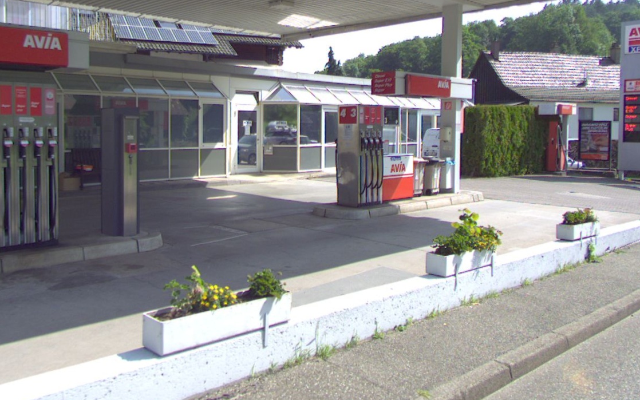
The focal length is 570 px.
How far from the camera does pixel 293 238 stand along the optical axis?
28.0ft

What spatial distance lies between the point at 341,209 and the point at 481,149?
11807mm

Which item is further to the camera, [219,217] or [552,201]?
[552,201]

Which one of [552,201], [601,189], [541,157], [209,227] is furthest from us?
[541,157]

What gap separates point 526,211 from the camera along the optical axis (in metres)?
12.3

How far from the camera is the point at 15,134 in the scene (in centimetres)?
1250

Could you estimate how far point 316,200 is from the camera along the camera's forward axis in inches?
522

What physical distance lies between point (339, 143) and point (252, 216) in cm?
228

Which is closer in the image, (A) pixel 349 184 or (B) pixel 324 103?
(A) pixel 349 184

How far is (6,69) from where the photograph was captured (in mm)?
6517

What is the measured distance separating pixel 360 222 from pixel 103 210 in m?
4.53

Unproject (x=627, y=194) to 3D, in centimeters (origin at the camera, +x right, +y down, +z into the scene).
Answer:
(889, -24, 1850)

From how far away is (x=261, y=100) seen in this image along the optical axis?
19.2 meters

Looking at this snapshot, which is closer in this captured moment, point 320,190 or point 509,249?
point 509,249

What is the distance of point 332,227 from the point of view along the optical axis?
31.8 ft

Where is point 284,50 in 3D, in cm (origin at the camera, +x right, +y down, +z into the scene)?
(-225, -907, 3543)

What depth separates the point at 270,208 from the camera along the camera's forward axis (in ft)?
38.6

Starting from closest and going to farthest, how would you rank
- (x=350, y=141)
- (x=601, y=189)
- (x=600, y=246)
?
(x=600, y=246) < (x=350, y=141) < (x=601, y=189)

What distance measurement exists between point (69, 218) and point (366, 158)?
5701mm

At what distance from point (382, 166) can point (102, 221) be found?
600cm

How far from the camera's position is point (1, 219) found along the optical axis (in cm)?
659

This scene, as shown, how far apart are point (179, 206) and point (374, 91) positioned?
4.74 meters

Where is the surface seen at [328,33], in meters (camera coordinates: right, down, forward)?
(0.27, -5.00, 17.66)
